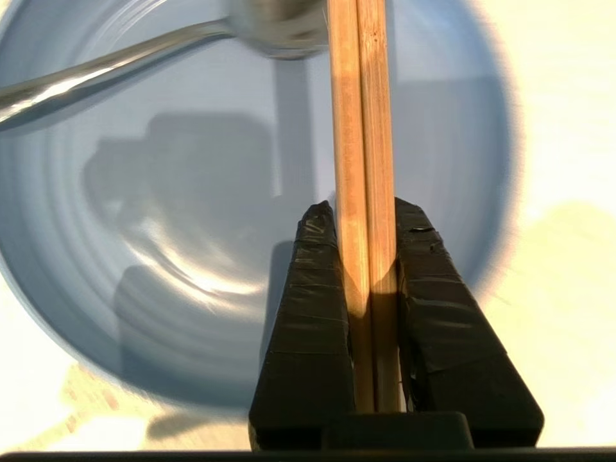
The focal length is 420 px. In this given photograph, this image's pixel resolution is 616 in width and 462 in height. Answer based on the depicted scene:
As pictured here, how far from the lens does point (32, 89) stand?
154 mm

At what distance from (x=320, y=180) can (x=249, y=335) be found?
7.1 cm

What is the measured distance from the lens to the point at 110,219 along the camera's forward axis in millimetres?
171

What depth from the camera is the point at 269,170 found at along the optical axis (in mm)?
178

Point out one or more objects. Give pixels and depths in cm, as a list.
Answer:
- metal spoon (72, 77): 15.8 cm
- light-blue round dish (168, 224): 17.4 cm

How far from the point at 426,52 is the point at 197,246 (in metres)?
0.13

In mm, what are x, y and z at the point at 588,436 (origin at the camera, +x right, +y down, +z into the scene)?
(126, 93, 182)

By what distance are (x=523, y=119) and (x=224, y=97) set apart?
0.14 metres

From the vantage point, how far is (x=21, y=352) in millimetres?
169

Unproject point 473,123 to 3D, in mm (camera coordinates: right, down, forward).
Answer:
(71, -46, 178)

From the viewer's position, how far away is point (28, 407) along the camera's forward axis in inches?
6.59

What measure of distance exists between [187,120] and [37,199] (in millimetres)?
65

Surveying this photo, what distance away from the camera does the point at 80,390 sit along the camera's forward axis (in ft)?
0.55

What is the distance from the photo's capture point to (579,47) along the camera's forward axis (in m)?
0.20

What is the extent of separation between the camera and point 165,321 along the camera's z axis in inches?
6.58
